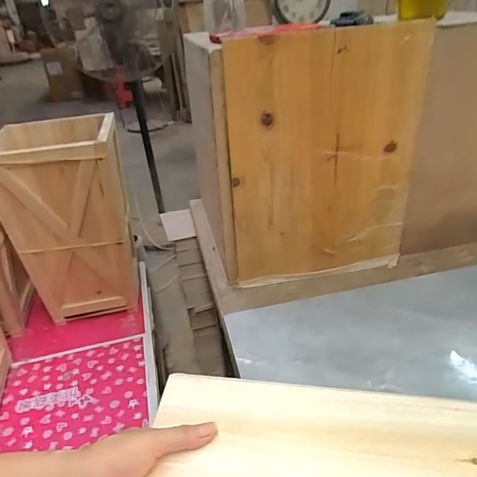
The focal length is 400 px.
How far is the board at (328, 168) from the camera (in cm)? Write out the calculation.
Endpoints: (325, 24), (325, 271)
Physical size ≈ 36.6 cm
Apparent size = 271 - 24 = 247 px
Distance = focal length · physical size / apparent size = 400 · 36.6 / 247 = 59.3 cm
